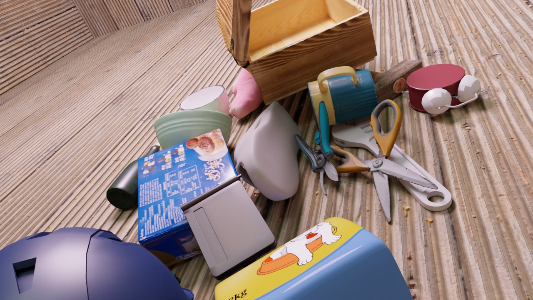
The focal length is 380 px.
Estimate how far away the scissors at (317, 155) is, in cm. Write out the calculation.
Edge pixels: (321, 101), (335, 181)
Real size parallel to the image plane ≈ 12.9 cm
Size in the image = sqrt((335 - 321)^2 + (181 - 101)^2) = 81 px
Depth = focal length * real size / size in the image = 380 * 12.9 / 81 = 60.5 cm
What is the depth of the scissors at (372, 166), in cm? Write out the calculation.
Edge pixels: (320, 103), (390, 220)
Real size parallel to the image plane ≈ 20.3 cm
Size in the image = sqrt((390 - 320)^2 + (220 - 103)^2) = 136 px
Depth = focal length * real size / size in the image = 380 * 20.3 / 136 = 56.7 cm
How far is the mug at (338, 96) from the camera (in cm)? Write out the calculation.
Edge pixels: (311, 101), (374, 87)
Real size parallel to the image plane ≈ 11.1 cm
Size in the image = sqrt((374 - 311)^2 + (101 - 87)^2) = 65 px
Depth = focal length * real size / size in the image = 380 * 11.1 / 65 = 64.9 cm
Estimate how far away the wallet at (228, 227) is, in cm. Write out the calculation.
Edge pixels: (205, 192), (245, 266)
Real size parallel to the image plane ≈ 10.8 cm
Size in the image = sqrt((245 - 205)^2 + (266 - 192)^2) = 84 px
Depth = focal length * real size / size in the image = 380 * 10.8 / 84 = 48.9 cm
